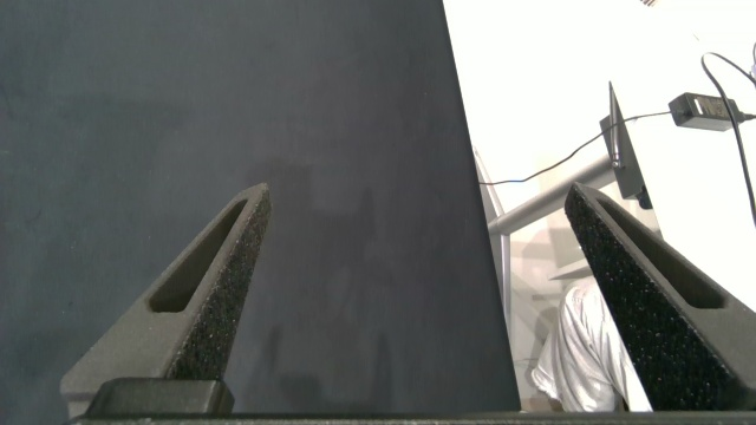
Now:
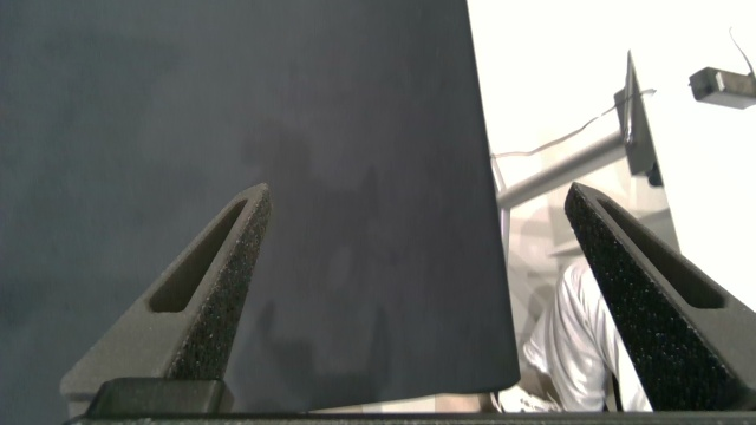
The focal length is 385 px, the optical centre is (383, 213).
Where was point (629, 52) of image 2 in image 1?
[610, 83]
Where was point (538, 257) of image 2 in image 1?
[541, 280]
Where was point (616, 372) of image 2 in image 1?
[625, 395]
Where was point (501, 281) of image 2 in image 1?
[497, 312]
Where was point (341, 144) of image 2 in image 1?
[338, 188]
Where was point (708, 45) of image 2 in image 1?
[684, 72]
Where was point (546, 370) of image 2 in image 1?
[556, 395]
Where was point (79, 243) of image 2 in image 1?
[94, 295]
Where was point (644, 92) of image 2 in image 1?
[627, 119]
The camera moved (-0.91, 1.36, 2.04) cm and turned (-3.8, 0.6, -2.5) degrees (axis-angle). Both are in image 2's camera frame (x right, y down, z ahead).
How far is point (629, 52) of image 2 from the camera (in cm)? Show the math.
Same point in image 1: (610, 83)
Lens distortion: small
Without the rotation = (610, 83) rotated by (3.8, -0.6, 2.5) degrees = (616, 65)
Parallax in x = 616 − 629 = -13 px
Pixels from centre = 616 − 383 = 233 px
Depth = (focal length × move right − pixels from centre × move ahead) / parallax = (385 × (-0.91) − 233 × 2.04) / (-13) = (-350.35 − 475.32) / (-13) = -825.67 / (-13) = 63.5 cm
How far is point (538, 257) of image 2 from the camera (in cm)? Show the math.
Same point in image 1: (541, 280)
Lens distortion: small
Without the rotation = (541, 280) rotated by (3.8, -0.6, 2.5) degrees = (532, 260)
Parallax in x = 532 − 538 = -6 px, too small to triangulate
Depth by eye ≈ 129.6 cm
